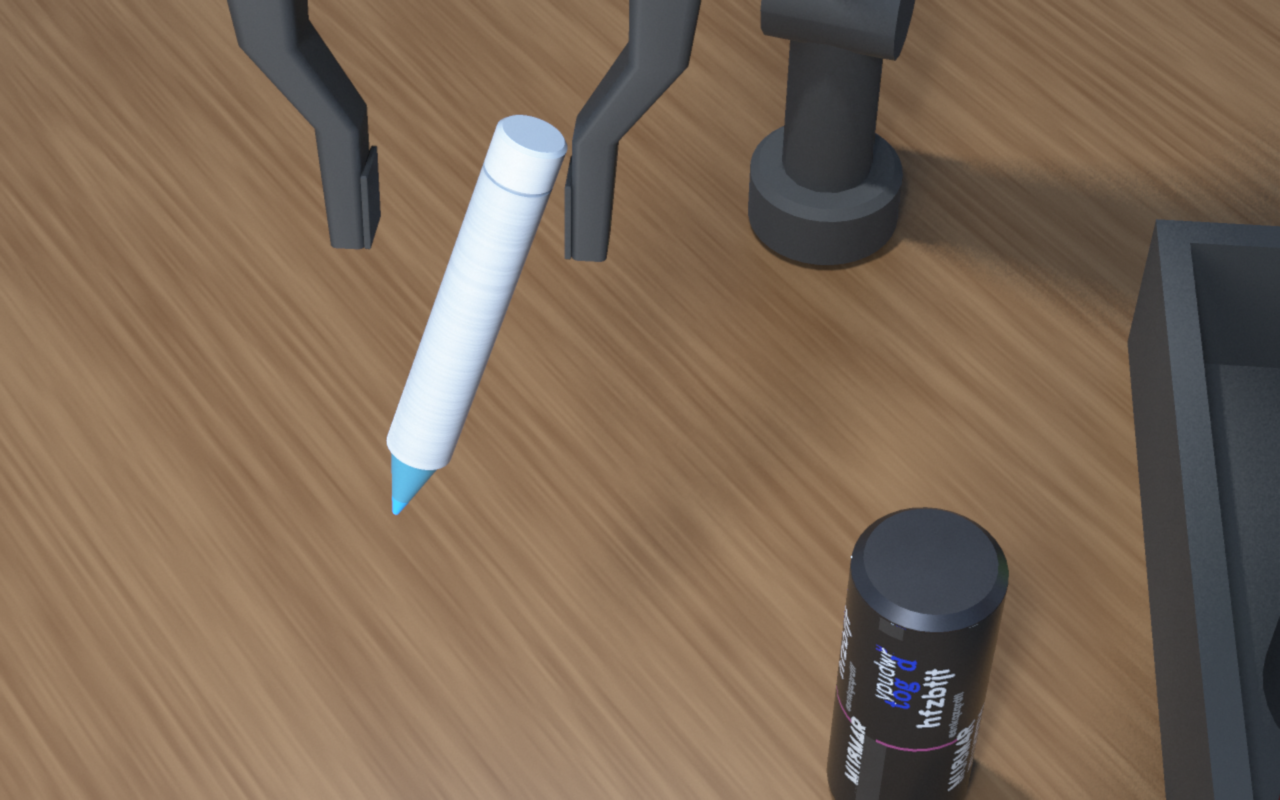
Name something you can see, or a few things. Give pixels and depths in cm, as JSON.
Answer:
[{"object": "can", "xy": [915, 656], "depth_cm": 77.2}]

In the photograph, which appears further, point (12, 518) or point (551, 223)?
point (551, 223)

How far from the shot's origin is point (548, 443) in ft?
3.239

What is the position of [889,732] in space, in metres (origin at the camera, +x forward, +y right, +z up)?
(0.808, 0.087, -0.116)

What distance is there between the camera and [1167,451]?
912 mm

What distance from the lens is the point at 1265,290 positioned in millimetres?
980

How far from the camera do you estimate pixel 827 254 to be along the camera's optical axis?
1.050 metres

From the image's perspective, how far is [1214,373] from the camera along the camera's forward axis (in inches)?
39.84

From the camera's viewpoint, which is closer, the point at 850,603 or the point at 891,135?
the point at 850,603

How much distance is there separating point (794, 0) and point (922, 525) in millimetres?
274

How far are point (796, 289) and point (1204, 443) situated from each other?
0.743ft

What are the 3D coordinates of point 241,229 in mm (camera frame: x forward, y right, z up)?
(1074, -184, 79)

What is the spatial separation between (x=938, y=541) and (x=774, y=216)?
297mm

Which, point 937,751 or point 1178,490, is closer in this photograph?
point 937,751

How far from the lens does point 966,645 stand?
0.771 meters

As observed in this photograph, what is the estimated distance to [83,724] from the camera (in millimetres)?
891

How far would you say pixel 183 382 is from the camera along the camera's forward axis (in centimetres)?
101.0

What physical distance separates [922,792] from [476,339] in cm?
36.4
